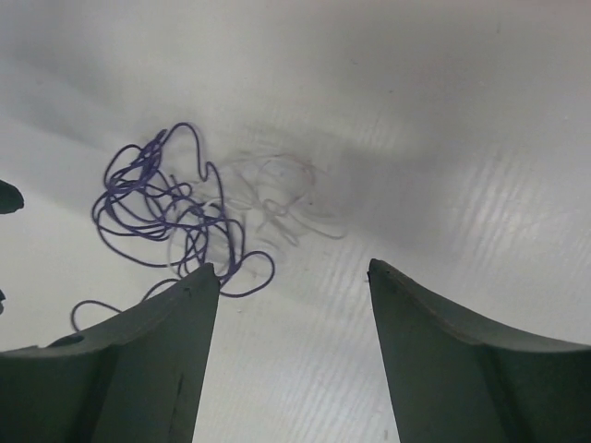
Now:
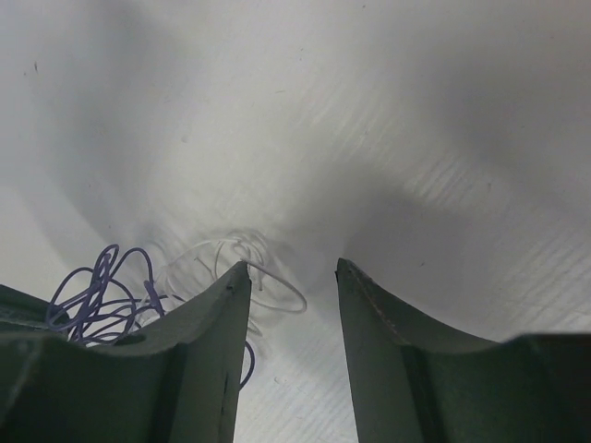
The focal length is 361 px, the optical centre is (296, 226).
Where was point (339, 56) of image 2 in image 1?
out of view
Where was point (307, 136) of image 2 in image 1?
[112, 36]
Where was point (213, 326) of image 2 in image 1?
on the gripper
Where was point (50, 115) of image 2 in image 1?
out of view
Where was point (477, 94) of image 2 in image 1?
out of view
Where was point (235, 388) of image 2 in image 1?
on the gripper
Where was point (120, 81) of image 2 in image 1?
out of view
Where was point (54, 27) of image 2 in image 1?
out of view
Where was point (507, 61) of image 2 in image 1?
out of view
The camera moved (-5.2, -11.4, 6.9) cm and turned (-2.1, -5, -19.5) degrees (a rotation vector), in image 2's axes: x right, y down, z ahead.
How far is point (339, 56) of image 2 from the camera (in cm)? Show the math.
Match in image 1: out of view, so can't triangulate
Estimated depth ≈ 14.2 cm
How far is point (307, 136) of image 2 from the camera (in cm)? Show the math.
Match in image 1: (112, 36)
Lens distortion: small
Without the rotation = (112, 36) rotated by (2.1, 5, 19.5) degrees = (220, -20)
Shift in y = -20 − 136 = -156 px
Pixels from centre = -20 − 226 = -246 px
Depth = (focal length × move down − pixels from centre × move ahead) / shift = (361 × (-11.4) − (-246) × 6.9) / (-156) = (-4115.4 − (-1697.4)) / (-156) = -2418 / (-156) = 15.5 cm
